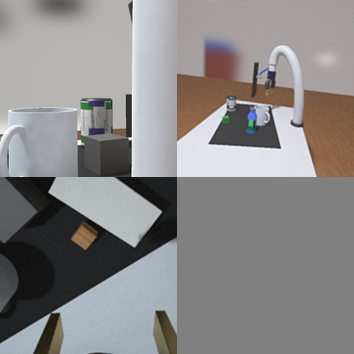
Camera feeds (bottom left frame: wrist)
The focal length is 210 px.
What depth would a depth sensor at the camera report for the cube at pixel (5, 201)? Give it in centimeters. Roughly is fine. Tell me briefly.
The range from the camera to the cube at pixel (5, 201) is 21 centimeters.

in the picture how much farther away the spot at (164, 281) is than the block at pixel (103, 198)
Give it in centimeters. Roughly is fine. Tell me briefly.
Depth-wise, the spot at (164, 281) exceeds the block at pixel (103, 198) by 8 centimeters.

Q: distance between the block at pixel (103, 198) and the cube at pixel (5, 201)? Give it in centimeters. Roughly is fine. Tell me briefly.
Straight-line distance, the block at pixel (103, 198) to the cube at pixel (5, 201): 10 centimeters.

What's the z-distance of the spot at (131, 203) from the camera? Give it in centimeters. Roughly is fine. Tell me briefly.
The spot at (131, 203) has a depth from the camera of 22 centimeters.

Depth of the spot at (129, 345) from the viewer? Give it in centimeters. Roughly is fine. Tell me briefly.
From the lens, the spot at (129, 345) is about 36 centimeters away.

